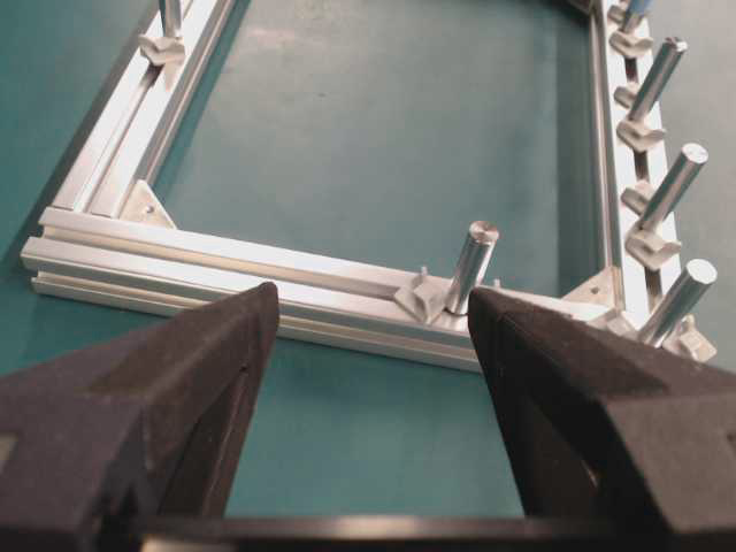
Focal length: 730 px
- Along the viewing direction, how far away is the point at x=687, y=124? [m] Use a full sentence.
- The distance between the lens and the point at x=687, y=124 is 0.484 m.
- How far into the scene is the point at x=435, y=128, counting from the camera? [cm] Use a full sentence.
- The distance between the lens and the point at x=435, y=128 is 45.7 cm.
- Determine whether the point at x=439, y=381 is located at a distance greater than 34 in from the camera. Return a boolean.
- False
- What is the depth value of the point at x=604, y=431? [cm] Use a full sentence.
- Seen from the camera, the point at x=604, y=431 lies at a depth of 9.0 cm.
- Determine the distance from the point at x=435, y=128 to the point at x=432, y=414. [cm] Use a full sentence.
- distance from the point at x=435, y=128 to the point at x=432, y=414 is roughly 19.5 cm
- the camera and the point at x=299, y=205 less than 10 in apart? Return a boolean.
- False
